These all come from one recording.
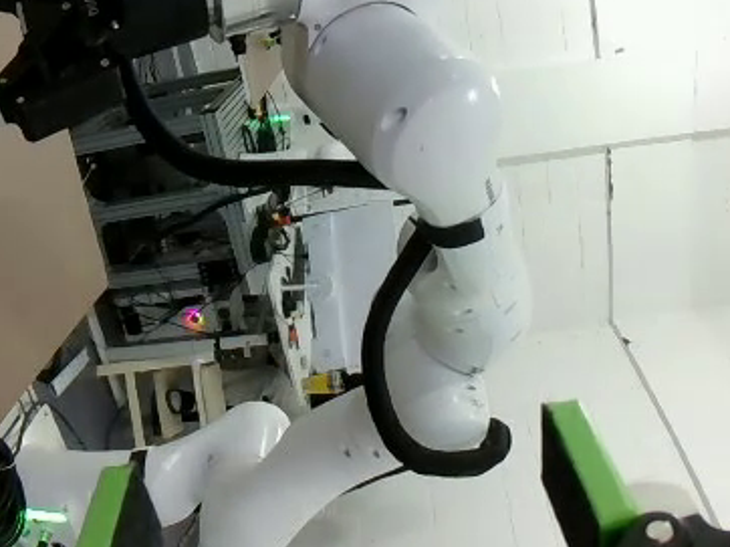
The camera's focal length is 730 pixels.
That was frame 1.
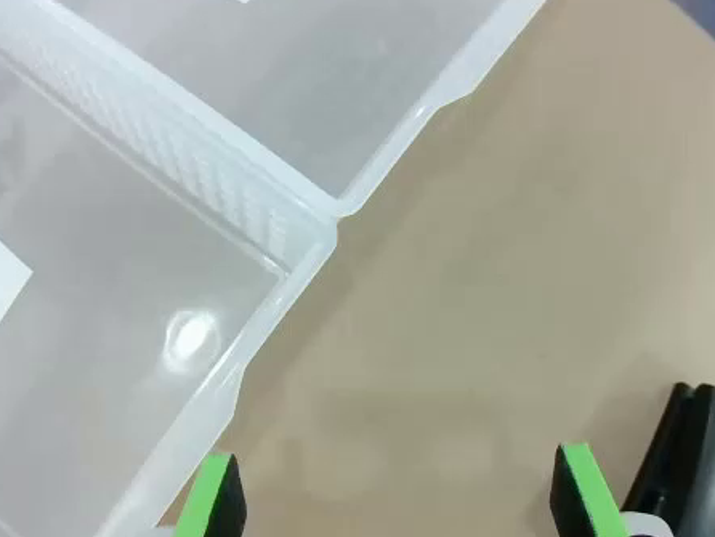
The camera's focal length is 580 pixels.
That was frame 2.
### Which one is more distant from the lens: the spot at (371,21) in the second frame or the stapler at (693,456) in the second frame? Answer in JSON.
{"answer": "spot at (371,21) in the second frame"}

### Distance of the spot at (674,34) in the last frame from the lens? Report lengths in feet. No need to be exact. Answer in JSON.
{"answer_ft": 1}

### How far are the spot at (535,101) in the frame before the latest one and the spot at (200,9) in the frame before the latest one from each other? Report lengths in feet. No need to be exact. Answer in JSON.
{"answer_ft": 12}

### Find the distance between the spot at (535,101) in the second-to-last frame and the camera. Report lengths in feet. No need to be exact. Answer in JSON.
{"answer_ft": 13}

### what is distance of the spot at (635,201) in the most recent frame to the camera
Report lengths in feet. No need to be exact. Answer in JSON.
{"answer_ft": 1}

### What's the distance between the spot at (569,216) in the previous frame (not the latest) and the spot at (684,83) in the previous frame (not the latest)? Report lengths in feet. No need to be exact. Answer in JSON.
{"answer_ft": 3}

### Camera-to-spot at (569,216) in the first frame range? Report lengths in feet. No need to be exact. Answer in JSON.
{"answer_ft": 14}

